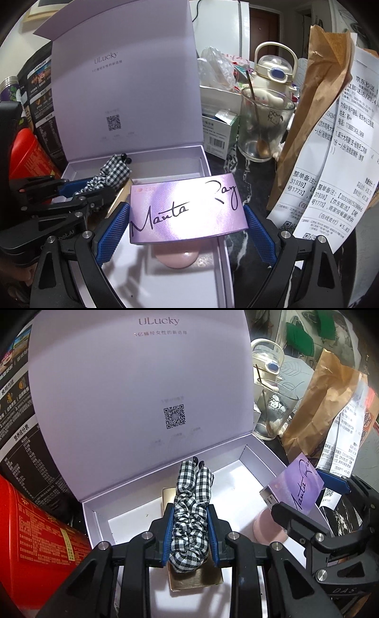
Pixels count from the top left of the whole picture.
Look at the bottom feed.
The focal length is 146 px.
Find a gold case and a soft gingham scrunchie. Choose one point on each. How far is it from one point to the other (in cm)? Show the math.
Gold case: pixel (194, 577), depth ≈ 9.5 cm
Soft gingham scrunchie: pixel (190, 513), depth ≈ 10.5 cm
Gap across the image ≈ 5.5 cm
Depth gap = 10.5 - 9.5 = 1.0 cm
Total distance = √(gap across the image² + depth gap²) = √(5.5² + 1.0²) = 5.6 cm
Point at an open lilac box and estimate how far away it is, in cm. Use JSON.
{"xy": [263, 461], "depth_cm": 18.1}
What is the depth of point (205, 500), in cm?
11.3
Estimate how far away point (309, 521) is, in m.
0.069
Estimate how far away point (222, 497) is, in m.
0.182
